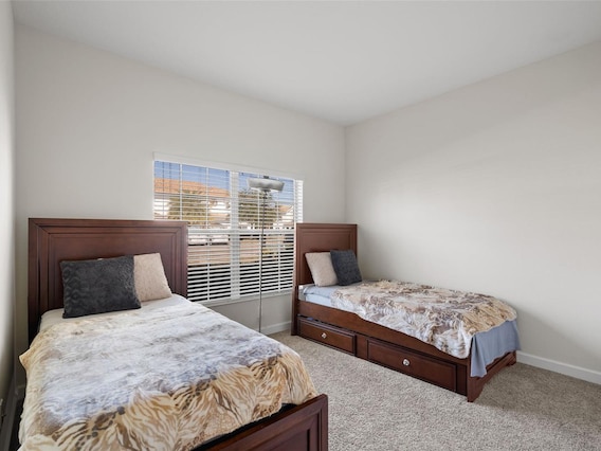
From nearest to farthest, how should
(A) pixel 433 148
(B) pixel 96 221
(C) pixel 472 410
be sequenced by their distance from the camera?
(C) pixel 472 410, (B) pixel 96 221, (A) pixel 433 148

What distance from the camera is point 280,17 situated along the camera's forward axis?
2.37 metres

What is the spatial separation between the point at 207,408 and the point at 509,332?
2753mm

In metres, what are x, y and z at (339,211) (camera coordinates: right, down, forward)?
(0.58, -0.21, 4.68)

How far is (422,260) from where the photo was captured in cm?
378

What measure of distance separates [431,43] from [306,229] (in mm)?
2344

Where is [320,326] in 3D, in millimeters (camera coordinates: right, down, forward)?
(227, 1137, 3562)

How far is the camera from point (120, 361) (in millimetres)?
1526

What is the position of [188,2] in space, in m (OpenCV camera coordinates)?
(-0.77, -1.55, 2.24)

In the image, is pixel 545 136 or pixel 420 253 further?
pixel 420 253

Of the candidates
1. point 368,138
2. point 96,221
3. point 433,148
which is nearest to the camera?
point 96,221

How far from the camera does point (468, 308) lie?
8.73 ft

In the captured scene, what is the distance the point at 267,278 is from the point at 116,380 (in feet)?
8.55

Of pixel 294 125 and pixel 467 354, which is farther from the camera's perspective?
pixel 294 125

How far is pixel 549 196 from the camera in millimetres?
2811

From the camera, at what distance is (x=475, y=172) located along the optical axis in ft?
10.9

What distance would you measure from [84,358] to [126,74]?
2.51 meters

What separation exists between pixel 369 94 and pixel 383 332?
2.61m

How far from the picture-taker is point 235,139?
364 centimetres

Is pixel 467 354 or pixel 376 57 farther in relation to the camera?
pixel 376 57

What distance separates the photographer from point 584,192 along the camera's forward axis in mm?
2627

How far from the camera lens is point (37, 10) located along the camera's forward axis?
2.35 metres

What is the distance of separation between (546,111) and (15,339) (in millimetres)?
4829
